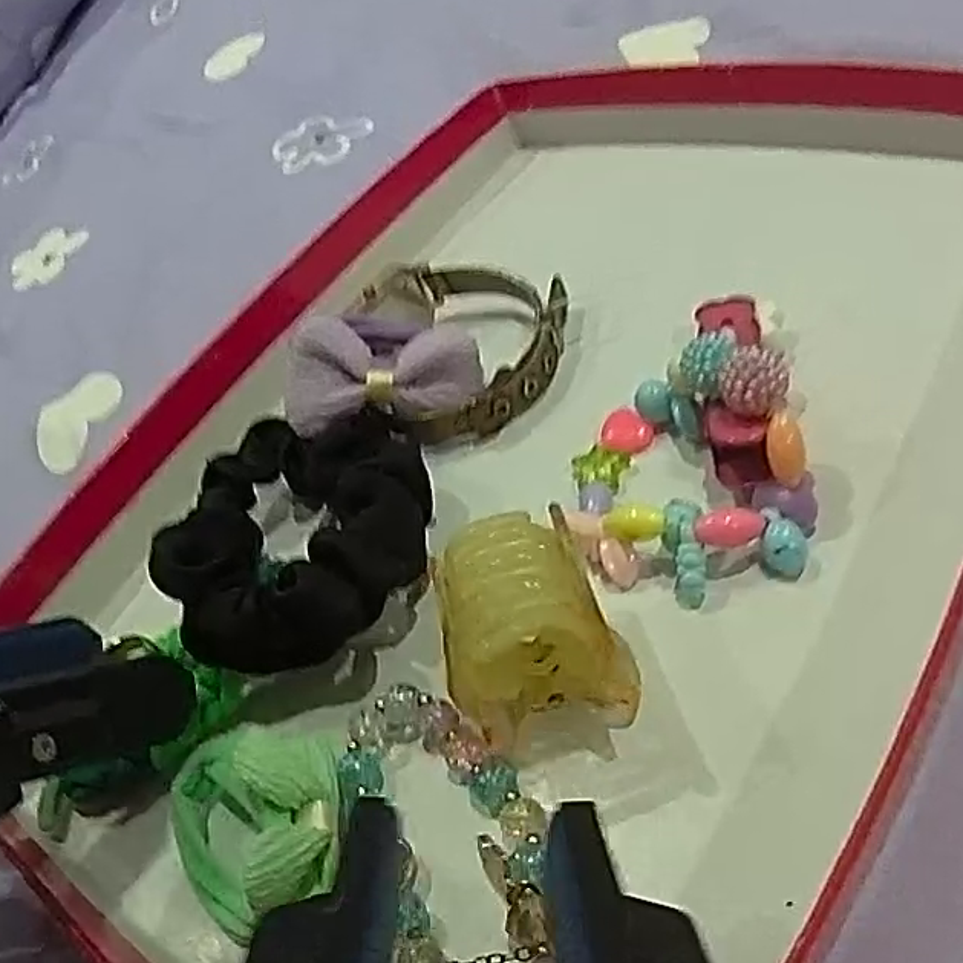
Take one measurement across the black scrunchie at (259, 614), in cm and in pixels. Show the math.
True size ≈ 6.6 cm
Edge pixels: (181, 633), (412, 442)
Size in pixels = √((412 - 181)² + (633 - 442)²) = 300 px
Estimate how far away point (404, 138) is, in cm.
33.5
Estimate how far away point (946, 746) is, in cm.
13.9
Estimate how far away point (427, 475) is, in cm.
21.0
